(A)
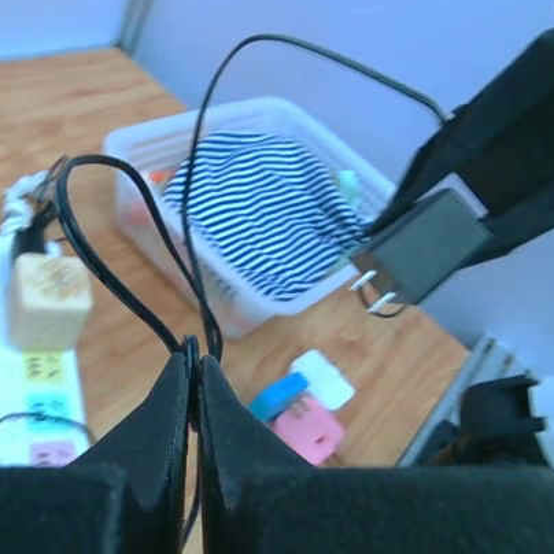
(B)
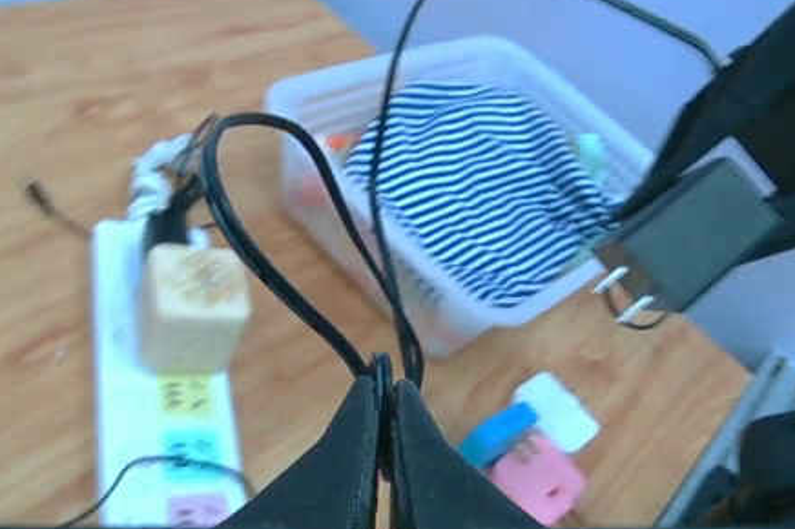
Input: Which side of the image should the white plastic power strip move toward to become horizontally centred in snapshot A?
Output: right
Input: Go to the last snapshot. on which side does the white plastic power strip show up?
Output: left
